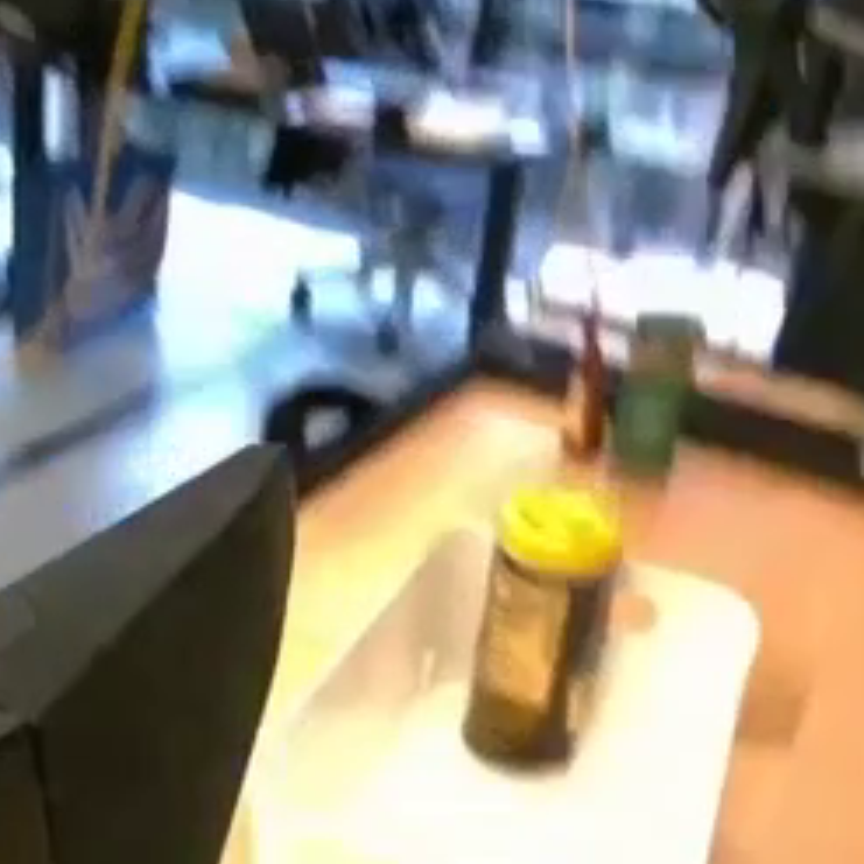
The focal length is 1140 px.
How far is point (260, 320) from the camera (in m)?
3.376
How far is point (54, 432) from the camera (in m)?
2.551
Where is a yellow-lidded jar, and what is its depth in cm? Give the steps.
Pixel: (561, 536)
Edges: (521, 762), (569, 487)
Apparent size = √((569 - 521)² + (762 - 487)²) = 279 px
Physical size ≈ 11.2 cm
Depth = focal length · physical size / apparent size = 1140 · 11.2 / 279 = 45.8 cm
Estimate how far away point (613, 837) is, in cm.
43.2
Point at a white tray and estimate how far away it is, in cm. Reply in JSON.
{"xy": [536, 841], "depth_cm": 42.5}
